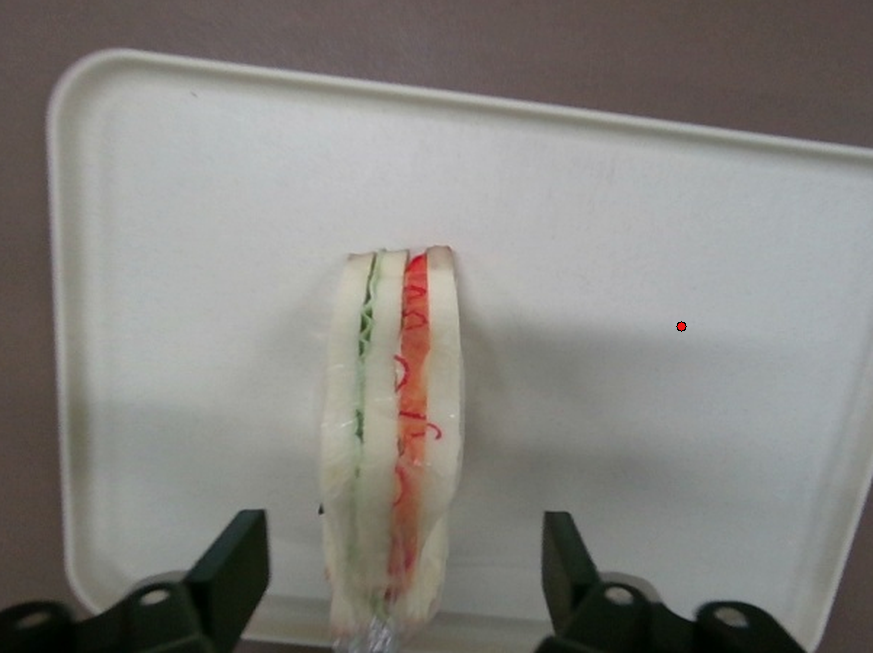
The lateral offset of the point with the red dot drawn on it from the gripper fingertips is 4.7 in right.
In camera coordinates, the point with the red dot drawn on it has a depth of 10.2 in.
